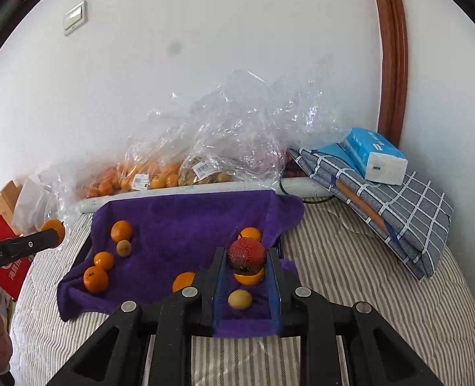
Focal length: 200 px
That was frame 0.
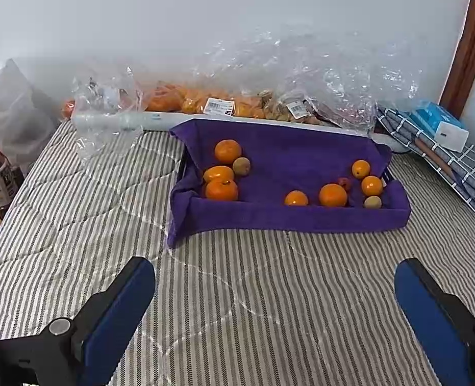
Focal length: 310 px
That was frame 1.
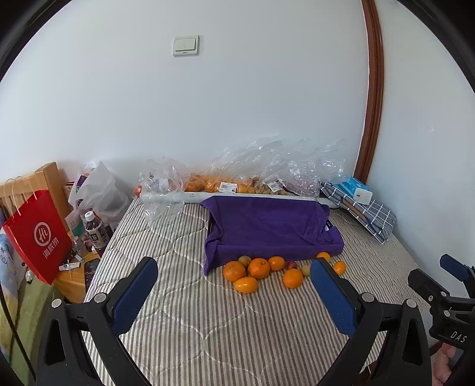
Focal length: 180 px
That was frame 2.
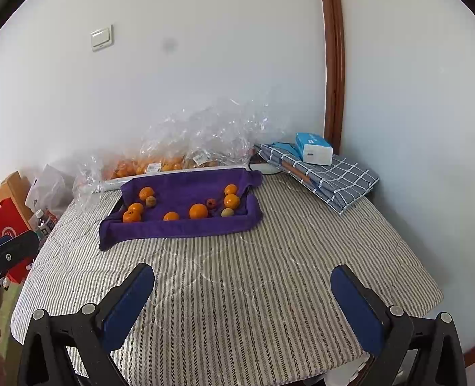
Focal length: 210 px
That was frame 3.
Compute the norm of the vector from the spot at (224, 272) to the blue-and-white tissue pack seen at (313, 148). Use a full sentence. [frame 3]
The actual distance between the spot at (224, 272) and the blue-and-white tissue pack seen at (313, 148) is close to 40.7 cm.
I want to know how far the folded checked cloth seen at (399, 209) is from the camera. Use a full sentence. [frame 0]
The estimated depth of the folded checked cloth seen at (399, 209) from the camera is 22.4 cm.
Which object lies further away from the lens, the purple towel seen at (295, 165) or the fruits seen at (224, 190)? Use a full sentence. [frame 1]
In terms of distance to the camera, between the purple towel seen at (295, 165) and the fruits seen at (224, 190) the larger belongs to the purple towel.
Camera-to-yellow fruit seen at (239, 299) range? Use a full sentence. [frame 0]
The camera is separated from the yellow fruit seen at (239, 299) by 18.9 cm.
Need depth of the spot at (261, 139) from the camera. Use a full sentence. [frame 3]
The photo places the spot at (261, 139) at a depth of 58.7 cm.
